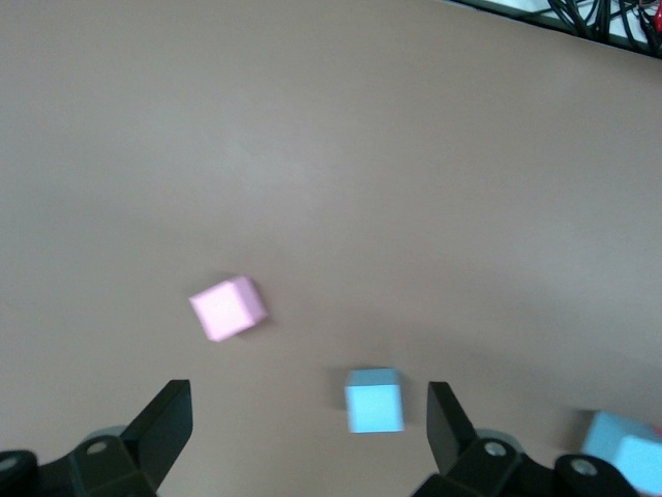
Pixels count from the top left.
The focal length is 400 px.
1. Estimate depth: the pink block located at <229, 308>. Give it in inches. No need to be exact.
20in
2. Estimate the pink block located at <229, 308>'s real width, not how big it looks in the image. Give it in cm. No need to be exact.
8cm
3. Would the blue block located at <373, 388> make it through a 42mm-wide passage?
no
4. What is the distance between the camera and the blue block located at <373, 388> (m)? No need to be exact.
0.50m
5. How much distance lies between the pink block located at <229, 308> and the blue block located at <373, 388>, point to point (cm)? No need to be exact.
21cm
